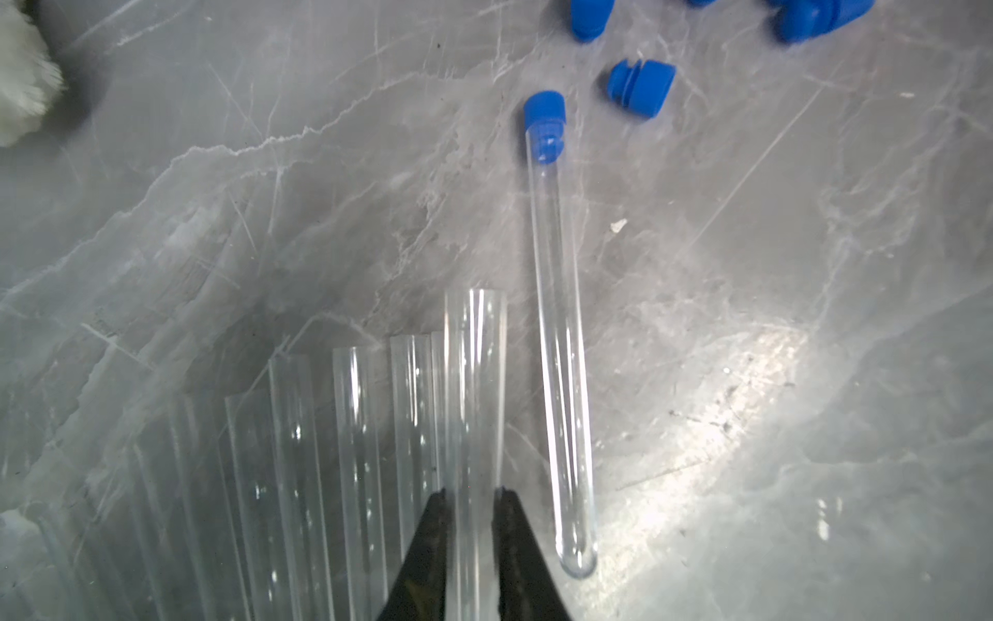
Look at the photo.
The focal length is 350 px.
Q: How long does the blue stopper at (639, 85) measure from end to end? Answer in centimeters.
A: 2.1 cm.
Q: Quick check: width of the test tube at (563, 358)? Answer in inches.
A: 0.6 in.
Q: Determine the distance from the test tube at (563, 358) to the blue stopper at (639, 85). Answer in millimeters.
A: 94 mm.
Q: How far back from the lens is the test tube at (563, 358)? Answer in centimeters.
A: 13.1 cm.
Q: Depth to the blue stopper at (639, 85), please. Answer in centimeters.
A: 12.1 cm.
